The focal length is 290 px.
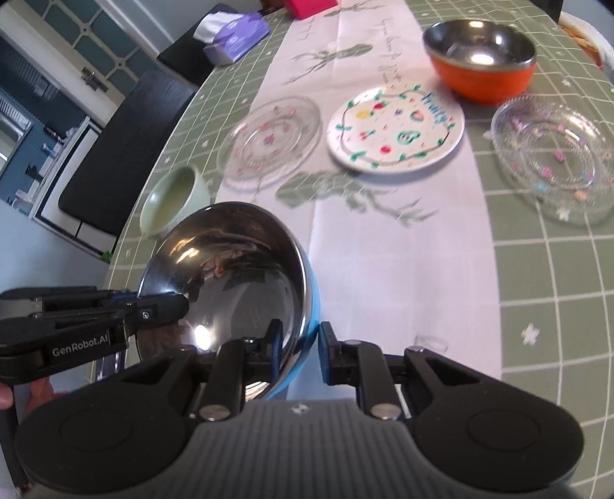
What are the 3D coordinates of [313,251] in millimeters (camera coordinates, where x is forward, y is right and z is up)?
(260, 5, -2)

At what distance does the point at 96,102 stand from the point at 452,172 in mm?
2125

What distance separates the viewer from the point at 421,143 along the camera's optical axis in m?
0.256

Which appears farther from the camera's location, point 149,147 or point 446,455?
point 149,147

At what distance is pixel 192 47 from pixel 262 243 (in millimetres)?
791

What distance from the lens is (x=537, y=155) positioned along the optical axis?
202mm

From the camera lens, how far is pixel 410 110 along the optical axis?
0.282m

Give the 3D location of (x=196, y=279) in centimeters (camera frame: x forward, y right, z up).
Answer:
(19.5, -7.7, -2.1)

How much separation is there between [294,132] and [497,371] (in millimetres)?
336

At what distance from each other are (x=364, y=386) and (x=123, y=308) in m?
0.149

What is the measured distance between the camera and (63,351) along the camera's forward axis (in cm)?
9.4

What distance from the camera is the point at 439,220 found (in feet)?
0.728

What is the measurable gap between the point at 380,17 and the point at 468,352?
60.4cm

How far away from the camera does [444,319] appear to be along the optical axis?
18.8 centimetres

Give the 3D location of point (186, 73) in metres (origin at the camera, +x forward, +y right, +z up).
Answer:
(0.626, -0.316, 0.471)

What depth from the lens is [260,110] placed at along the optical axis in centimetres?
41.3

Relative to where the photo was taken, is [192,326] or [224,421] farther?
[192,326]

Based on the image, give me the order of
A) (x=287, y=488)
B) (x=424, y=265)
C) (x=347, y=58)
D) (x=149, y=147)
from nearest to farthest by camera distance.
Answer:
1. (x=287, y=488)
2. (x=424, y=265)
3. (x=347, y=58)
4. (x=149, y=147)

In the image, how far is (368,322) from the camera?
212 millimetres

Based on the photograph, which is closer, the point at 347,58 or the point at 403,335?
the point at 403,335

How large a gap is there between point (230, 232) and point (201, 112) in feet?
1.501

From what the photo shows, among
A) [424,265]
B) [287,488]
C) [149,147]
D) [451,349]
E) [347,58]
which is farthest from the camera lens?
[149,147]

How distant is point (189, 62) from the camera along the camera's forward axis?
63.1 centimetres
